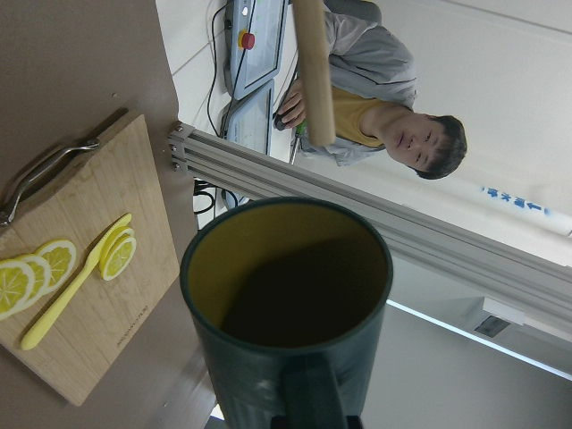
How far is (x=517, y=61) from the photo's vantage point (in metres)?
2.14

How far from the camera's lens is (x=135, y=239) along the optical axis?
0.51 m

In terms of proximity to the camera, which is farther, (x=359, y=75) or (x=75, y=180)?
(x=359, y=75)

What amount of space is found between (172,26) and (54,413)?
1.857ft

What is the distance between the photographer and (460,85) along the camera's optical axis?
2.33m

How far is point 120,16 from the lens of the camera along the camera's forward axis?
15.27 inches

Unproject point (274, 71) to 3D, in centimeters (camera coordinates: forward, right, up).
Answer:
(98.3, -2.8, 34.3)

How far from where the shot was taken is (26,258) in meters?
0.36

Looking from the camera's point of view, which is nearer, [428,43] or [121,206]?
[121,206]

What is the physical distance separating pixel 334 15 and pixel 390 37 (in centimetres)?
19.5

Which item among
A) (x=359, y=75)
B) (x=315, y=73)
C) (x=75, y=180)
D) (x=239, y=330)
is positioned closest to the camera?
(x=315, y=73)

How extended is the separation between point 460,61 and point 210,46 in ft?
6.33

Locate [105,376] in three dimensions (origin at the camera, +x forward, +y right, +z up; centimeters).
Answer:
(62.4, -27.3, -24.0)

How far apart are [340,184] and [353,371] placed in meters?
0.36

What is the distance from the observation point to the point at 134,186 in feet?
1.58

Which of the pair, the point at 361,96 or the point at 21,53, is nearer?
the point at 21,53

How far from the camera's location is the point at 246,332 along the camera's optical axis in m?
0.22

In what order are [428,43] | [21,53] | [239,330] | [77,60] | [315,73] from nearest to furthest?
[315,73] < [239,330] < [21,53] < [77,60] < [428,43]

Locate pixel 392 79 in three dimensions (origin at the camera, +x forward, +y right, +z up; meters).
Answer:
(1.346, 0.344, 0.447)

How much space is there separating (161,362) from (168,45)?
22.86 inches

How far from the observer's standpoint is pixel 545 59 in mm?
2077

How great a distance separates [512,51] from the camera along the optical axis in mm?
2117

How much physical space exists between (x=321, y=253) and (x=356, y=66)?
1.31 metres
